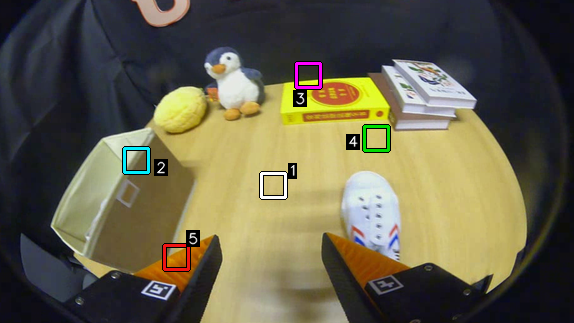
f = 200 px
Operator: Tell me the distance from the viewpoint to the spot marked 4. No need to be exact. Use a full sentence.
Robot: The camera sees the spot marked 4 at a depth of 408 mm.
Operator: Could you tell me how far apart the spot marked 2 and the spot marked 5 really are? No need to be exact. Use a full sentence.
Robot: As the crow flies, the spot marked 2 to the spot marked 5 is 221 mm.
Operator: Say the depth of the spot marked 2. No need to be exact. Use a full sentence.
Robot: The camera is separated from the spot marked 2 by 242 mm.
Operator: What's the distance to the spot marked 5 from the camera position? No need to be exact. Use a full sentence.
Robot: The camera sees the spot marked 5 at a depth of 99 mm.
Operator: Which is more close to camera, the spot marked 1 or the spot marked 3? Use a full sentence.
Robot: In this photo, of the spot marked 1 and the spot marked 3, the one closer to the camera is the spot marked 1.
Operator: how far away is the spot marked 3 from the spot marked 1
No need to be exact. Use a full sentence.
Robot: Taking depth into account, the spot marked 1 and the spot marked 3 are 542 mm apart.
